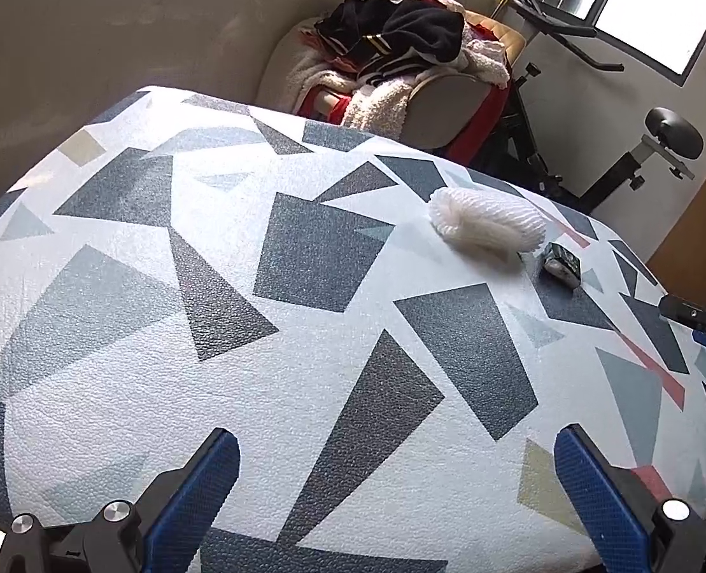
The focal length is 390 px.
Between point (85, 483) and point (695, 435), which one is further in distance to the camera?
point (695, 435)

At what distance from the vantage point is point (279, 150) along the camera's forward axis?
44.6 cm

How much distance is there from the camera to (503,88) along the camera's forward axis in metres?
0.943

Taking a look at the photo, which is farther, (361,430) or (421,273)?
(421,273)

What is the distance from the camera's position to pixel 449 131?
1.019 metres

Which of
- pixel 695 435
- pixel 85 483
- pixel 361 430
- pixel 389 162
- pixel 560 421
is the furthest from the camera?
pixel 389 162

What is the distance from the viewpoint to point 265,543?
0.145m

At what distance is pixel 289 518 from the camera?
0.157m

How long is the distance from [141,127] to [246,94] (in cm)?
86.4

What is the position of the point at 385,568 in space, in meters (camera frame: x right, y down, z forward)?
(0.012, 0.132, 0.149)

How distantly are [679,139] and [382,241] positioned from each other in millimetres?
1065

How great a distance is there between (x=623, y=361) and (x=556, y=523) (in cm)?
22.8

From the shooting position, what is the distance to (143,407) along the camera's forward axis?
0.176 metres

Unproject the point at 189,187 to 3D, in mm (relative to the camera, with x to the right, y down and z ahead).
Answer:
(-153, -93, 335)

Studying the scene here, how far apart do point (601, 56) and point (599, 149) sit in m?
0.389

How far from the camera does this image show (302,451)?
0.186m

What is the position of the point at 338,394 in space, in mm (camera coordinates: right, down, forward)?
(-9, 61, 218)

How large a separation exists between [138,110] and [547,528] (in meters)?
0.605

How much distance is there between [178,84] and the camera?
3.221ft

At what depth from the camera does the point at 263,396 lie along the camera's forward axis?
20.3cm

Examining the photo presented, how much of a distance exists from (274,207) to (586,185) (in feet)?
4.414

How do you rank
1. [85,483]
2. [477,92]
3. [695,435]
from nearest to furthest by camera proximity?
1. [85,483]
2. [695,435]
3. [477,92]

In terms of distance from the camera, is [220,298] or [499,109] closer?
[220,298]
